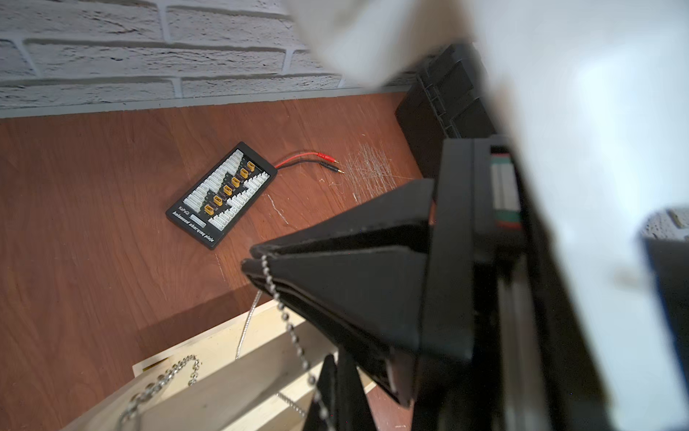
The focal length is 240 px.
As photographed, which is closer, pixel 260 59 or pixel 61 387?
pixel 61 387

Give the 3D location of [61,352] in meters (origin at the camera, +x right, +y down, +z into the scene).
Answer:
(-0.280, 0.126, 0.233)

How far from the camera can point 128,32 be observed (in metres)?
0.292

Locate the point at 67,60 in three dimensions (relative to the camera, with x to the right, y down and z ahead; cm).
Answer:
(-32.3, -16.9, 28.6)

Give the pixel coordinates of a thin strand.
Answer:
(247, 322)

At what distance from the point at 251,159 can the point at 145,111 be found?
0.153m

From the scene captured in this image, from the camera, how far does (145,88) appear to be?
1.160ft

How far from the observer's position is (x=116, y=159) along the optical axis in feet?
1.012

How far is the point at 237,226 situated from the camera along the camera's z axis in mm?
344

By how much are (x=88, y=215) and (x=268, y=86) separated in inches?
12.69

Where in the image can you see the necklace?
[295,338]

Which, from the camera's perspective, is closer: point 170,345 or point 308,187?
point 170,345

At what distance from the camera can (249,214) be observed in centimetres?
35.6

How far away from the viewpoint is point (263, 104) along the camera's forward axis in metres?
0.428

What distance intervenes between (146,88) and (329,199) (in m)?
0.306

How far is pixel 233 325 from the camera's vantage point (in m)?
0.298

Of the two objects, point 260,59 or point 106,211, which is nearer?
point 106,211

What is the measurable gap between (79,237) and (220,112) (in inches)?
9.26

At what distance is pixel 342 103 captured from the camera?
51.3cm
